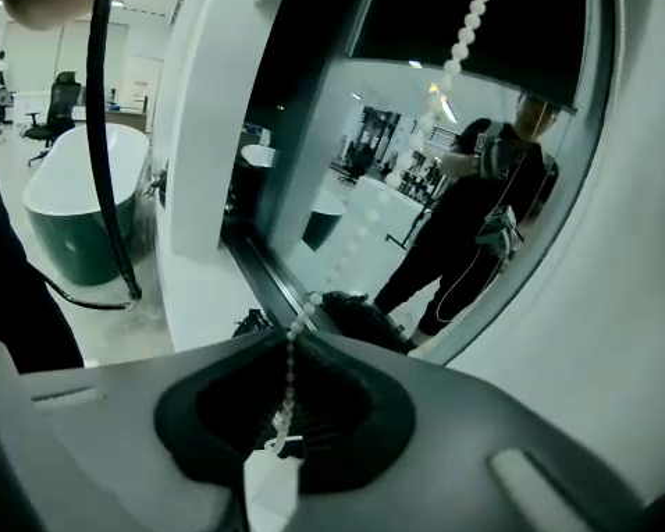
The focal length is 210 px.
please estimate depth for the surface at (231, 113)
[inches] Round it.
17
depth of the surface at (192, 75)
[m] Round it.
0.31
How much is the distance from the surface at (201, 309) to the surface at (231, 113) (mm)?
585
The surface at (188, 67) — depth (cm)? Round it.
30
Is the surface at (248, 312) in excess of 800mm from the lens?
Nope
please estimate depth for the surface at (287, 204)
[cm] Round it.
83
